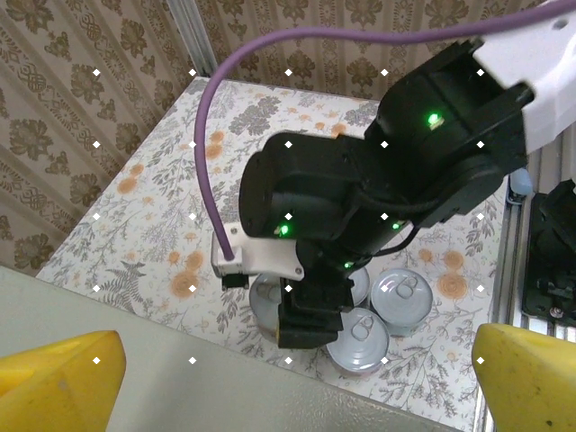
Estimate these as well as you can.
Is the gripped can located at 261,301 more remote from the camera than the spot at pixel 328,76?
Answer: no
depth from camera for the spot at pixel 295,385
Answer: 13.2 centimeters
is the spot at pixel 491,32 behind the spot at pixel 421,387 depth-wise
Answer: no
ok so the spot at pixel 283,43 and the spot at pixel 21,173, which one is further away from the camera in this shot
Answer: the spot at pixel 283,43
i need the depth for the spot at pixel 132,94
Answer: 72.4 centimeters
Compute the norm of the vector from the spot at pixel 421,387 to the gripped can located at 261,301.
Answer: 23.7 centimeters
